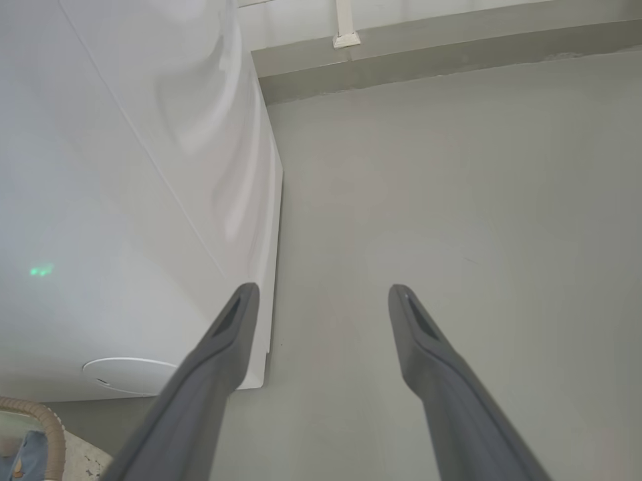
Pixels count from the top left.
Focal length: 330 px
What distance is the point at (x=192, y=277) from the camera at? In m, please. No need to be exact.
It's about 0.24 metres away.

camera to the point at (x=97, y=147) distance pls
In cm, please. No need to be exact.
That's 16 centimetres.

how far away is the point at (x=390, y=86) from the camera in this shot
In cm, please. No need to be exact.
It's 91 centimetres away.

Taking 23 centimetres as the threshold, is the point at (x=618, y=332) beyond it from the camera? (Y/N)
Y

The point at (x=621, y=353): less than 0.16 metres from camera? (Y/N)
N

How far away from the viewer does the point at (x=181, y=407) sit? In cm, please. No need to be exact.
About 6 centimetres.

